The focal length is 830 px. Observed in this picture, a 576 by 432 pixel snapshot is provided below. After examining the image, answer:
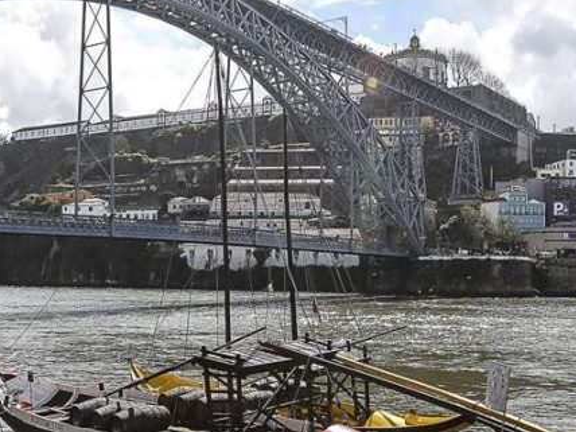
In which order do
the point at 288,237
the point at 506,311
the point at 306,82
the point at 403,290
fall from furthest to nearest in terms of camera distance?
the point at 403,290, the point at 306,82, the point at 506,311, the point at 288,237

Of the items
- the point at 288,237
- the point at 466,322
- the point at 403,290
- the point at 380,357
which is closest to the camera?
the point at 288,237

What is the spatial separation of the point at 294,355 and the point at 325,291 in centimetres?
6148

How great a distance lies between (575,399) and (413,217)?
49707 mm

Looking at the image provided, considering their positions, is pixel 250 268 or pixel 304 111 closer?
pixel 304 111

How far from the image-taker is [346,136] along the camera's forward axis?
193 feet

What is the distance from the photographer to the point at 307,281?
70.8 m

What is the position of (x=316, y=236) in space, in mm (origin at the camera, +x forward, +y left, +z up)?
(72883, -2645, -1809)

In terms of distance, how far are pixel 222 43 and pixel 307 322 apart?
82.8 ft

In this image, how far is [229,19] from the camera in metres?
52.7

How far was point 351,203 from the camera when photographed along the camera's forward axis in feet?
201

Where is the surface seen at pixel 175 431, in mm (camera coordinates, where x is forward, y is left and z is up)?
(11106, 1484, -2882)

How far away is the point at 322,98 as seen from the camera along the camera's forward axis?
57.1 metres

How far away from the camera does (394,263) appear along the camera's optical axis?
6824 centimetres

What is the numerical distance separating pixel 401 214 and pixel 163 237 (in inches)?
840

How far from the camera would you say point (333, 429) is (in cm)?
983

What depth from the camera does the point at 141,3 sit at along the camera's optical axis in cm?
4901

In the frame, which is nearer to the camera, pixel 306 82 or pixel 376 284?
pixel 306 82

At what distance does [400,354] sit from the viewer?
2633 cm

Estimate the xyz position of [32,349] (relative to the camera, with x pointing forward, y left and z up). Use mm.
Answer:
(29137, 8684, -4606)

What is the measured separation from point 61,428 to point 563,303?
1864 inches

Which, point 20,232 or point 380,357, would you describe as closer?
point 380,357

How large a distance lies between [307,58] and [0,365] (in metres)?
36.7
